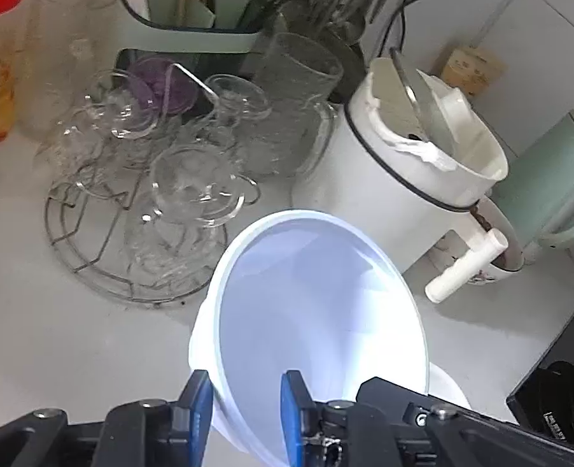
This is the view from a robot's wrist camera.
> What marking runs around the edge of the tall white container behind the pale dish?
It has a thin dark line running around its rim.
> Is the pale blue bowl at (314, 330) less than 0.4 m from the camera?
Yes
> What distance is the point at (569, 183) from the camera at?
0.633 m
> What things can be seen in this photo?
There are clear drinking glasses, a round wire rack, a white enamel-like pot with a dark rim, a pale bowl or dish, and black gripper parts on a light surface.
> For this image, determine the depth of the point at (187, 18).
0.435 m
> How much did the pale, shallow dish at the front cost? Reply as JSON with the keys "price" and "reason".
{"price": null, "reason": "The photo doesn't show what the dish cost, so I can't tell."}
